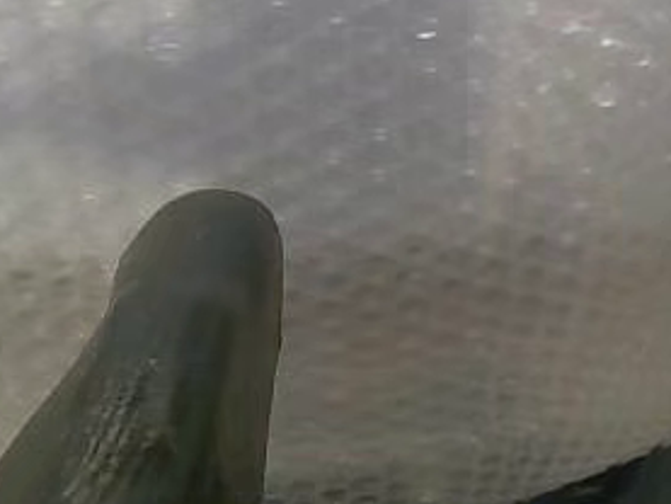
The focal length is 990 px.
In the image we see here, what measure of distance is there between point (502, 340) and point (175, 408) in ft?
0.613

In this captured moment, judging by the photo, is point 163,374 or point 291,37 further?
point 291,37

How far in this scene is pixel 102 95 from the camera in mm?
170

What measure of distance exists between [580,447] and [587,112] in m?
0.148

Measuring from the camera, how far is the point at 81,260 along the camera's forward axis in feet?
0.634

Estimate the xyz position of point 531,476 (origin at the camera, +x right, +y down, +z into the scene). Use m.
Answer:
(0.063, 0.071, 0.319)

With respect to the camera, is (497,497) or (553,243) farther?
(497,497)

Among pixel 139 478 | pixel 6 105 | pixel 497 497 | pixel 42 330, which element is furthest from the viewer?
pixel 497 497

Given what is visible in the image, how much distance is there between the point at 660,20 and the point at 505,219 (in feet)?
0.174

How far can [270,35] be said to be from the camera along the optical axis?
16.8cm

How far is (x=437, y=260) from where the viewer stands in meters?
0.215

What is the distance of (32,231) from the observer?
0.185 m

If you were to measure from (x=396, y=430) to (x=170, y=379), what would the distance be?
0.681 feet

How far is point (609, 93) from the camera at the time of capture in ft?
0.631

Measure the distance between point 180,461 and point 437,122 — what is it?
0.434ft

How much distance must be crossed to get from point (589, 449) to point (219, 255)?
0.255m

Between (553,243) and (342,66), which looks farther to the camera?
(553,243)

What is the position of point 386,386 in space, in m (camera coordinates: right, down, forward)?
(0.013, 0.033, 0.251)

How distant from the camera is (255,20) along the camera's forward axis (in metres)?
0.166

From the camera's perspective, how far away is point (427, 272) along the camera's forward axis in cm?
21.7

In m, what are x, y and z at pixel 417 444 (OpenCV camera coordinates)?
(0.023, 0.053, 0.280)

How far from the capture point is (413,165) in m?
0.193

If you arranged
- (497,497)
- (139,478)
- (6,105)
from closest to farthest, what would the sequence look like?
(139,478), (6,105), (497,497)
